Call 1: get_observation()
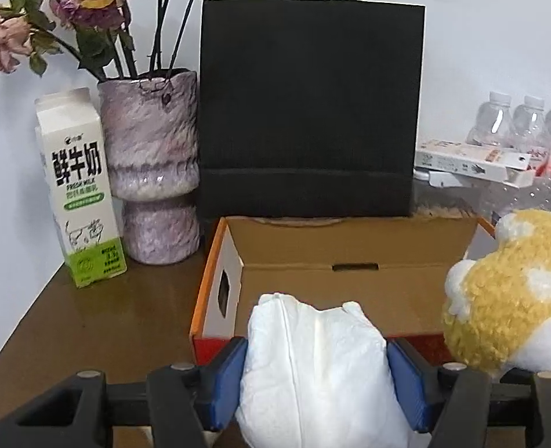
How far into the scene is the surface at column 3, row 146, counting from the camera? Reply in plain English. Maybe 60.2 cm.
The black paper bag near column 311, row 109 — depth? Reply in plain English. 47.7 cm from the camera.
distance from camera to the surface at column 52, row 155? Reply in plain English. Depth: 43.4 cm.
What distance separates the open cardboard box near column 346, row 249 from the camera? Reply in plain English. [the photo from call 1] Looks like 52.6 cm.
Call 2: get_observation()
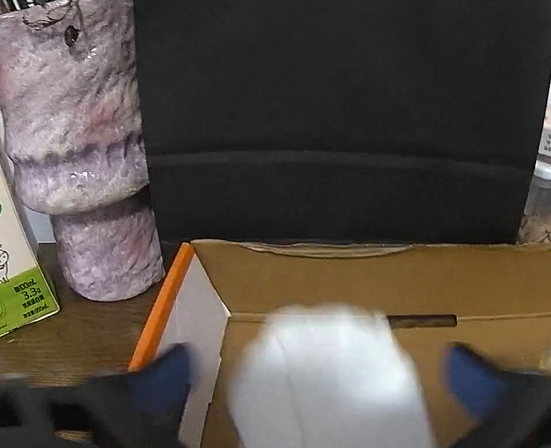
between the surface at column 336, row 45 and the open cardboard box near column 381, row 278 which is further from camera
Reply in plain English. The more distant is the open cardboard box near column 381, row 278.
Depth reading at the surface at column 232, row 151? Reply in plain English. The depth is 26.8 cm.
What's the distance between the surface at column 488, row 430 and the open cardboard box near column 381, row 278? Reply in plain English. Somewhere around 22.0 cm.
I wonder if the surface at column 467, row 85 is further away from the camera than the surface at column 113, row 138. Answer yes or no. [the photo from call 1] yes
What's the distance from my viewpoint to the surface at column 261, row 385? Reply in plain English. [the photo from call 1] About 12.8 cm.
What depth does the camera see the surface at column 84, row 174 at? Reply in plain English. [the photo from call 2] Estimated at 27.1 cm.
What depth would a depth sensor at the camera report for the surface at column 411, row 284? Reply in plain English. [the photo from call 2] The depth is 28.5 cm.
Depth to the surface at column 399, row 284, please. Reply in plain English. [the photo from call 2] 28.6 cm or so.
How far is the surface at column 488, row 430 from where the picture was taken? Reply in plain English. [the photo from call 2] About 6.7 cm from the camera.
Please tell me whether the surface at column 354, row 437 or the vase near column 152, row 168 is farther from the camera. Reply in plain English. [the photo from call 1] That's the vase near column 152, row 168.
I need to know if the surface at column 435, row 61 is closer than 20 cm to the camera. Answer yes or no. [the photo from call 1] no
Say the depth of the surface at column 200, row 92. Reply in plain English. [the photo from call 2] I'd estimate 25.1 cm.
